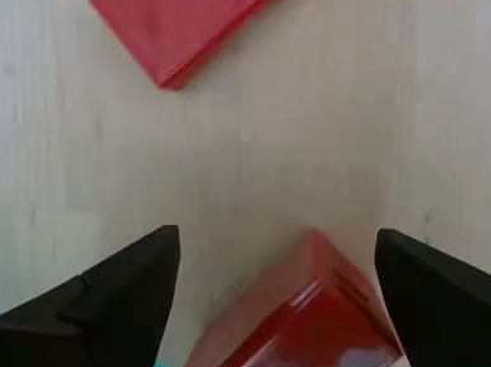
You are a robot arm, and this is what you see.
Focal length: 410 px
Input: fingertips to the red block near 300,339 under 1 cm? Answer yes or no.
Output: no
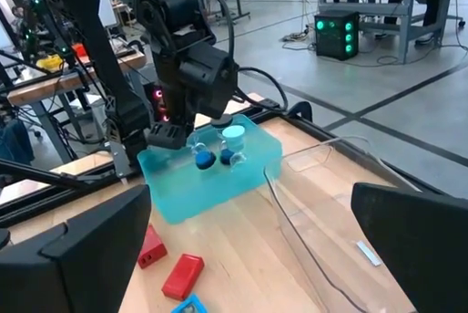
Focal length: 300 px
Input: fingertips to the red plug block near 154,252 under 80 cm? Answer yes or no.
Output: yes
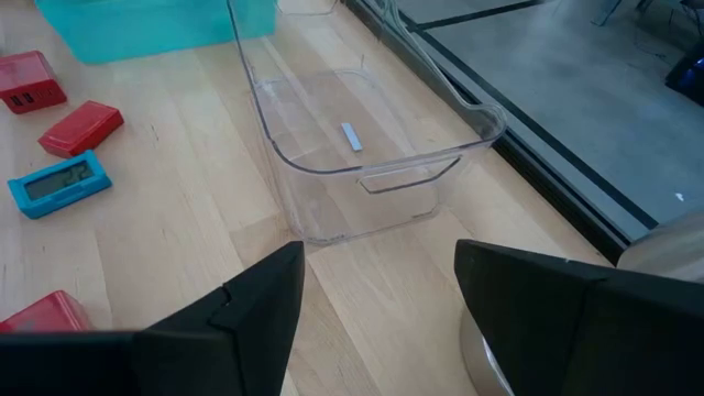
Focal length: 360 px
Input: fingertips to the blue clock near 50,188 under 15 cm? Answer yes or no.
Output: no
